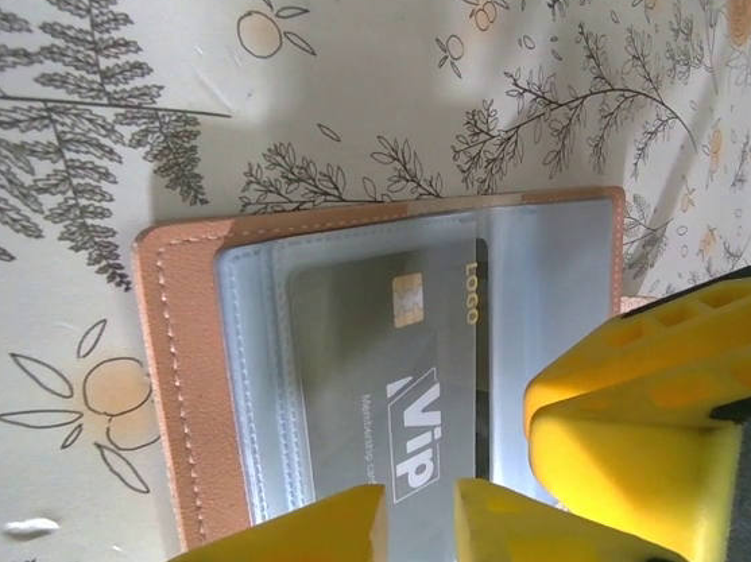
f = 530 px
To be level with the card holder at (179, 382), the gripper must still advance 9 mm.
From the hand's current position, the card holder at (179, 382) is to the left.
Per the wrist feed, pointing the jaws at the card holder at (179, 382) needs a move up.
